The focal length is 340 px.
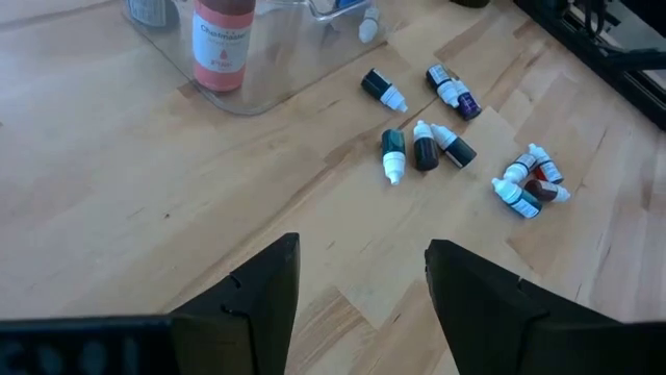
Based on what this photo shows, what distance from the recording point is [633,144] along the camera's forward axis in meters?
0.453

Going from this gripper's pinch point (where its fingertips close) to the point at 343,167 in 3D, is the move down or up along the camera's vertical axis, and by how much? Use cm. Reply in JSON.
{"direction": "up", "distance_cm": 3.7}

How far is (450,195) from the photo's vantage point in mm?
290

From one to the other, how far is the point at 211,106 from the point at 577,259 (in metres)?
0.345

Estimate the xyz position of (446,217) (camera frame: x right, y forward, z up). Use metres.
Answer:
(0.092, 0.277, -0.022)

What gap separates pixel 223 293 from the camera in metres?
0.065

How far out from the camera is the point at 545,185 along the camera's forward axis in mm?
315

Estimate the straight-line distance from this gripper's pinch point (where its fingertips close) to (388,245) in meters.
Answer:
0.140

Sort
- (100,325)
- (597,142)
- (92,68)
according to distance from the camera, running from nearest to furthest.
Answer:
1. (100,325)
2. (92,68)
3. (597,142)

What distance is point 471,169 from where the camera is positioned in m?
0.315

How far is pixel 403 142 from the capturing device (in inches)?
10.91

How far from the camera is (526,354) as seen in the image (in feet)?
0.201

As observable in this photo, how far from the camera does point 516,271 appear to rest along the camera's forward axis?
0.908 ft

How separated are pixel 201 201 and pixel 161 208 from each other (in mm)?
23

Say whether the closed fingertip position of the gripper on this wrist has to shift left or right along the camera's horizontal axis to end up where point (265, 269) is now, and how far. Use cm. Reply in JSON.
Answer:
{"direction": "left", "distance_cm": 2.6}

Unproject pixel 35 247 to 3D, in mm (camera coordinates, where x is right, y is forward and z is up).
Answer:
(-154, 171, -29)

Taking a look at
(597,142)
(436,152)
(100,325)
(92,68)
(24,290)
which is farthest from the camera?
(597,142)

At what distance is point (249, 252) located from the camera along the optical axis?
0.682 ft

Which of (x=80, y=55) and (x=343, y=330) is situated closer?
(x=343, y=330)

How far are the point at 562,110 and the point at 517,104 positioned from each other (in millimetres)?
82

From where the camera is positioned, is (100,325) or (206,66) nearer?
(100,325)

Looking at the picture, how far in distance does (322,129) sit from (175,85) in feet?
0.371

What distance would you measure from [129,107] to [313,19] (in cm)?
19.8

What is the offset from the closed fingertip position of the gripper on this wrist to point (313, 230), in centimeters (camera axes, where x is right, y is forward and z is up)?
(-2.5, 12.0, -0.8)

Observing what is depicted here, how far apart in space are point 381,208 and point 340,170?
1.69 inches

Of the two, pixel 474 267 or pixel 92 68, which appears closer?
pixel 474 267

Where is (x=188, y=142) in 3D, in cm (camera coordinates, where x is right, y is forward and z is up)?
(-10.0, 22.7, 3.3)
